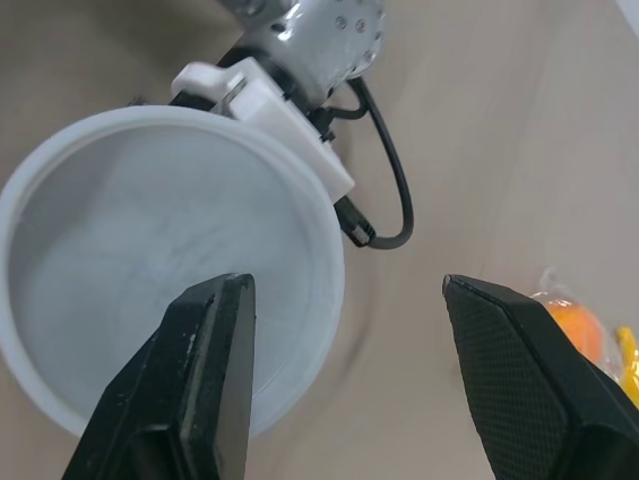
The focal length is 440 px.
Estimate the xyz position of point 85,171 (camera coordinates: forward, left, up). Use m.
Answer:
(0.092, 0.050, 0.015)

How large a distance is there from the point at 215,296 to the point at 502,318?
1.94 inches

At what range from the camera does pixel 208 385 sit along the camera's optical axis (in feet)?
0.201

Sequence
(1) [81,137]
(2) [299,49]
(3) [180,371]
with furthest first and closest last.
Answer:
(2) [299,49] → (1) [81,137] → (3) [180,371]

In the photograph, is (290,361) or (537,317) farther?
(290,361)

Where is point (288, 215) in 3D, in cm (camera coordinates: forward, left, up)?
(11.2, 0.8, 0.6)

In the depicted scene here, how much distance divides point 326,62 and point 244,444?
16.5 cm

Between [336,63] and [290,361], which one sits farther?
[336,63]

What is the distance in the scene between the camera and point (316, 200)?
0.110 metres

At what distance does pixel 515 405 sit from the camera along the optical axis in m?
0.071

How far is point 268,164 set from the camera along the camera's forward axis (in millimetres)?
109

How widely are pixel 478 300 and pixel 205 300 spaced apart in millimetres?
51

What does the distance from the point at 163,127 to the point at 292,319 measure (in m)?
0.055

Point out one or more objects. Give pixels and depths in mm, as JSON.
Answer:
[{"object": "white lid", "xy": [136, 259], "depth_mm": 106}]

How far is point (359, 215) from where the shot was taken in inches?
8.38

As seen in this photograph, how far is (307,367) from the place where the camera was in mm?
109

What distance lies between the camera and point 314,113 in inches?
7.98

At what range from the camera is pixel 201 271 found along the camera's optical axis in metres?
0.111
